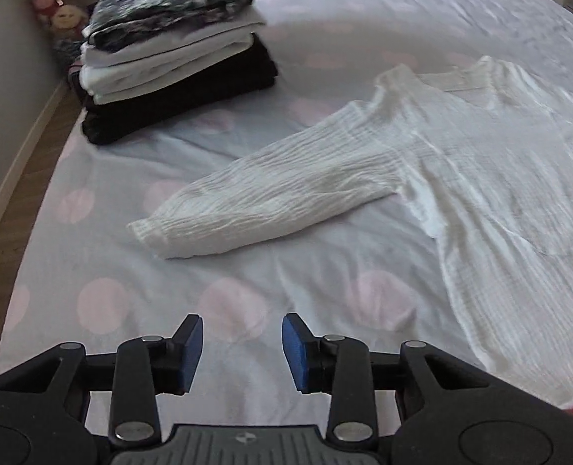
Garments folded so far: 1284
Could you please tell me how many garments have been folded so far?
So far, 1284 garments have been folded.
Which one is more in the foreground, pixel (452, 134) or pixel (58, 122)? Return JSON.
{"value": "pixel (452, 134)"}
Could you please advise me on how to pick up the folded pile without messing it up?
Support it from underneath, keeping it level.
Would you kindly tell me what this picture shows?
A black two-fingered gripper is held over a pale sheet with pink dots, where a white garment is laid out and a pile of folded black, white and grey fabric sits near the top left.
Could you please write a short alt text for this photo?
A white long-sleeved garment lies spread on a polka-dot sheet near a folded stack of clothes.
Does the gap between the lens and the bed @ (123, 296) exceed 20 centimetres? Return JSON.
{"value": true}
